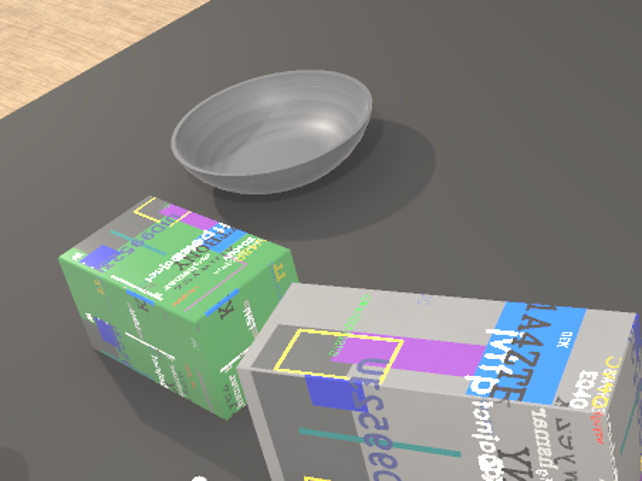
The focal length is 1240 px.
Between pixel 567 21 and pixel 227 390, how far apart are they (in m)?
0.467

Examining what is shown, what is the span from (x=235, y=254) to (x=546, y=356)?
21.4 cm

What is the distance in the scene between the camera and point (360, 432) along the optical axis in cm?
54.3

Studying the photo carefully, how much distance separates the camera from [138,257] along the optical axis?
2.263ft

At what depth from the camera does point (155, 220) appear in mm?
719

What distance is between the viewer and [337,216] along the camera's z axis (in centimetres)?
81.0

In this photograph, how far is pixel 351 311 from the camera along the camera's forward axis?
566 mm

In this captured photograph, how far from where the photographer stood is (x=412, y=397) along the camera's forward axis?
517 millimetres

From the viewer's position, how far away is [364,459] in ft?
1.815

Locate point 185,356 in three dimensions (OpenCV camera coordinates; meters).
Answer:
(-0.072, 0.062, 0.659)

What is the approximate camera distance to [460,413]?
1.679ft

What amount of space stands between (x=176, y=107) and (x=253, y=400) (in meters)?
0.476

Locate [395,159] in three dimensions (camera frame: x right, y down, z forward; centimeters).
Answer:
(5.1, -5.6, 85.4)

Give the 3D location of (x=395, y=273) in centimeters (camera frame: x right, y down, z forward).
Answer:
(4.5, 2.0, 74.6)

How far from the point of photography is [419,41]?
997mm
